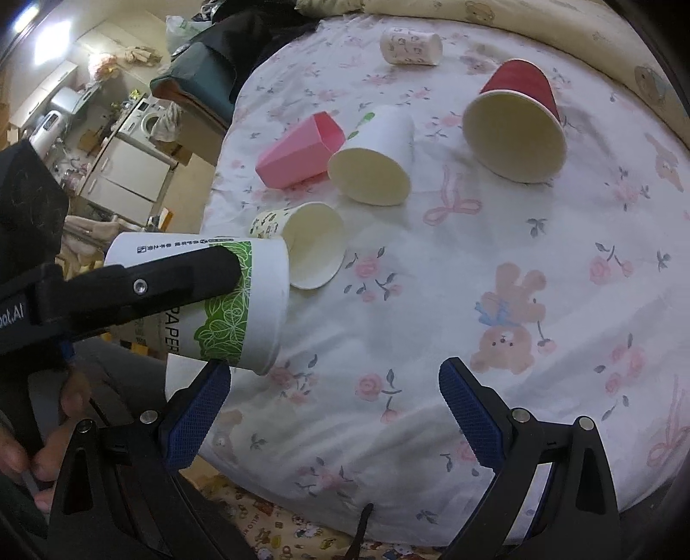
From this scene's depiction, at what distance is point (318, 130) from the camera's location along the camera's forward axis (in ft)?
0.722

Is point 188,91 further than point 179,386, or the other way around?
point 188,91

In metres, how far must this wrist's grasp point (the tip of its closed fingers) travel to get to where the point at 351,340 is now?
0.078

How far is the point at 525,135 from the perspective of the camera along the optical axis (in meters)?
0.129

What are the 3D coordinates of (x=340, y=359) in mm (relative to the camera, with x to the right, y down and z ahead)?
(5, 57, 204)

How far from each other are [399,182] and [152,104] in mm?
3145

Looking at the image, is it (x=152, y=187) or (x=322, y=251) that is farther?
(x=152, y=187)

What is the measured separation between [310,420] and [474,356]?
0.436 feet

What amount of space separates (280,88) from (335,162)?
35.8cm

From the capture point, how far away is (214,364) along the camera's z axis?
102mm

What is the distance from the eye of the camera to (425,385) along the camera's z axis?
0.165 m

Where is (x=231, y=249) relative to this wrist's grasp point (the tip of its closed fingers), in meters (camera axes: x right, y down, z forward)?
(-0.045, -0.052, -0.021)

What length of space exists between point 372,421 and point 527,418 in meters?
0.129

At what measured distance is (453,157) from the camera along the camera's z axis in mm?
205

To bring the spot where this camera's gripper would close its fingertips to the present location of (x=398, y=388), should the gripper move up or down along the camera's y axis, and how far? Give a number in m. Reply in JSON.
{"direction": "down", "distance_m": 0.036}

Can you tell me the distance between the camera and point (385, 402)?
0.572 ft

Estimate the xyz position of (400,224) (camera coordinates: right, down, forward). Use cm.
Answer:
(5.6, -5.2, 21.6)

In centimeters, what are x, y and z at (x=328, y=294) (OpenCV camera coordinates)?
(-0.5, 0.7, 22.8)

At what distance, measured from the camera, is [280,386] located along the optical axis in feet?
0.720

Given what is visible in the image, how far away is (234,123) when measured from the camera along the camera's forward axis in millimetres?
419

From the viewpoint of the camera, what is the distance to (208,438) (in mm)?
230

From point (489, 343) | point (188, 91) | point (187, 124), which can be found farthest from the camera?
point (187, 124)

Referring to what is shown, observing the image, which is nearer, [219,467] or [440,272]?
[440,272]

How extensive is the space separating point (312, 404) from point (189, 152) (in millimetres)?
1153

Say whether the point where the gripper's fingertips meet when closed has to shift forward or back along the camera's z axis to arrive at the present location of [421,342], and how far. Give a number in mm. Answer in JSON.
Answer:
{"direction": "forward", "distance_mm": 49}

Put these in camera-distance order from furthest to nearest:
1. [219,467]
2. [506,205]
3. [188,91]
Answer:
[188,91] → [219,467] → [506,205]

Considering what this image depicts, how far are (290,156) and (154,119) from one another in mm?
2914
